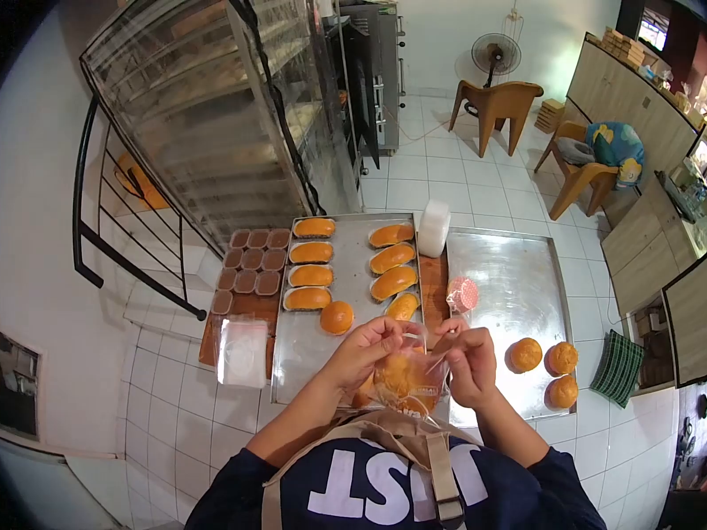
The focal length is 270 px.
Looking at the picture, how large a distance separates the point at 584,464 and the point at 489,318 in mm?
1287

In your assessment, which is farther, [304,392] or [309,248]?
[309,248]

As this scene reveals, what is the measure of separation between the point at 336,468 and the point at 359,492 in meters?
0.04

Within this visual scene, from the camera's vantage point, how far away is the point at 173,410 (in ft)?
4.21

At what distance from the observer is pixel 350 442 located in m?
0.26

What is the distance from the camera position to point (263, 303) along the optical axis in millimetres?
778

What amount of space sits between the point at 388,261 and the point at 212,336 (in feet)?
1.93

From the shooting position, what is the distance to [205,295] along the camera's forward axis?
52.73 inches

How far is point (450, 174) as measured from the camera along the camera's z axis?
189.1 centimetres

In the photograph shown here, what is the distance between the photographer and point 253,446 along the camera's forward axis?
0.32 meters

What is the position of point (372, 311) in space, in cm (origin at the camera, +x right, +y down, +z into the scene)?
(5.3, 12.9, 75.1)

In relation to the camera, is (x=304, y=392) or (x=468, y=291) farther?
(x=468, y=291)

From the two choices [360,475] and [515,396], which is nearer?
[360,475]

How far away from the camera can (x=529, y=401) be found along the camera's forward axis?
32.17 inches

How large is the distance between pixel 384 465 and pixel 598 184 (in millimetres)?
2403

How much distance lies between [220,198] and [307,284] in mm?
529

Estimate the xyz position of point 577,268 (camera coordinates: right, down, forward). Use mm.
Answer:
(1550, 11, 1422)

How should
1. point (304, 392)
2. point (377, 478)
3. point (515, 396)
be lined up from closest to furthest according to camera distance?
1. point (377, 478)
2. point (304, 392)
3. point (515, 396)

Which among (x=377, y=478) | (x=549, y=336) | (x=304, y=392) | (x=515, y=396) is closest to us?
(x=377, y=478)

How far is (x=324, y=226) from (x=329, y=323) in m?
0.34

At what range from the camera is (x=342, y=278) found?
79.9 centimetres

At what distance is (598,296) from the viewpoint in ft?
4.19

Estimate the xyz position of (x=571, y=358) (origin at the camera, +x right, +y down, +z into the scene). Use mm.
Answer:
(587, 252, 530)
